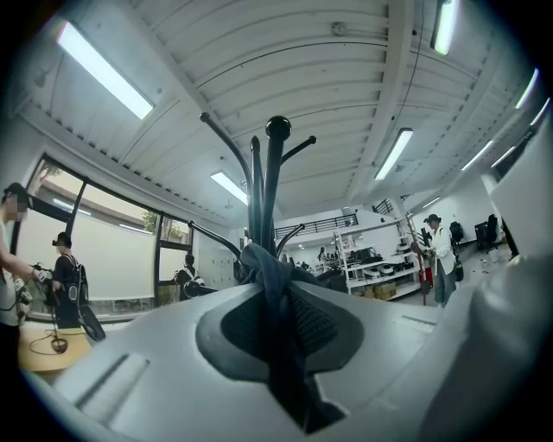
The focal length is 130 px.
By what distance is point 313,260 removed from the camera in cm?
607.4

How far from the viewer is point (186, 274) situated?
217.4cm

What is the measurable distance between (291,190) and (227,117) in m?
1.953

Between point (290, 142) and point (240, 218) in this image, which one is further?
point (240, 218)

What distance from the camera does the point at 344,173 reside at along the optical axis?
2386 mm

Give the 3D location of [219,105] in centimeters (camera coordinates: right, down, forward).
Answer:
(-55.9, -118.0, 103.6)

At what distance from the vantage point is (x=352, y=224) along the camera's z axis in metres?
6.484

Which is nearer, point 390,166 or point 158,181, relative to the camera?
point 390,166

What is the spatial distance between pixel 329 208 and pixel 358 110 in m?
2.687

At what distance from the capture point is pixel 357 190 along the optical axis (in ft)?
8.774

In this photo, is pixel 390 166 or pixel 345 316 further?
pixel 390 166

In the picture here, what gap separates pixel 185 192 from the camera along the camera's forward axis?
2.435 metres

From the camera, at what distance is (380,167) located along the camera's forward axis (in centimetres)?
171.6

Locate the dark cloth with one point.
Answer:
[274, 279]

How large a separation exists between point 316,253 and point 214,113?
640.2 cm

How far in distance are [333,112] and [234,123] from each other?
1.150 m

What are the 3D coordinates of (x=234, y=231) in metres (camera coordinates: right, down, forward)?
(-1.504, 0.458, 4.841)

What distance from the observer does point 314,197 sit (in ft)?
10.698
